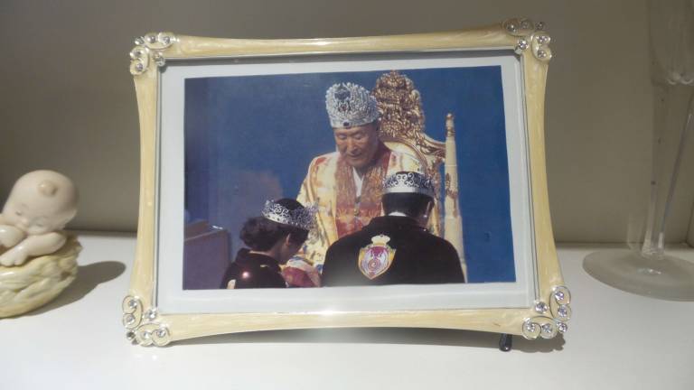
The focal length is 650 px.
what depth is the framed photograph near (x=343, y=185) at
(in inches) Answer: I'd say 12.9 inches.
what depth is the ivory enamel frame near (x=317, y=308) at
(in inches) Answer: I'd say 12.3 inches.
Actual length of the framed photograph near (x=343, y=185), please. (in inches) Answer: It's 8.0 inches long.
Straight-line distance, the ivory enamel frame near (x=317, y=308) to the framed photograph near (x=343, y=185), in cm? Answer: I get 6.3 centimetres.
